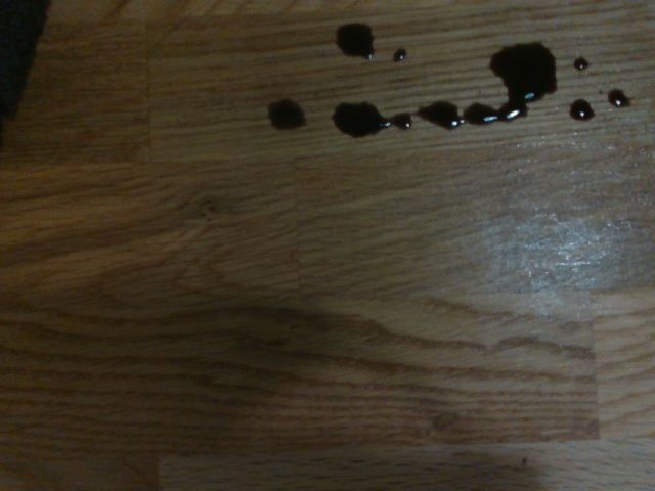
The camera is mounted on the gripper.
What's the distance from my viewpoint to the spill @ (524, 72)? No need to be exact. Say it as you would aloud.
Twenty-one centimetres

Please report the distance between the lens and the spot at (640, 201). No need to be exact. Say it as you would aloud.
Twenty-one centimetres

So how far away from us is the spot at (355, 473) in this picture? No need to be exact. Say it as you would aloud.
Twenty centimetres

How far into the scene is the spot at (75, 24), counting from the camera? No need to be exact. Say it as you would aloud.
Twenty-one centimetres

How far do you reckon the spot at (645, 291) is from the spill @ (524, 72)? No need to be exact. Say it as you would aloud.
Eight centimetres

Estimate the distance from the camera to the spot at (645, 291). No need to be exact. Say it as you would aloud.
Twenty centimetres

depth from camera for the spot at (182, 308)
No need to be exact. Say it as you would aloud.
Twenty-one centimetres

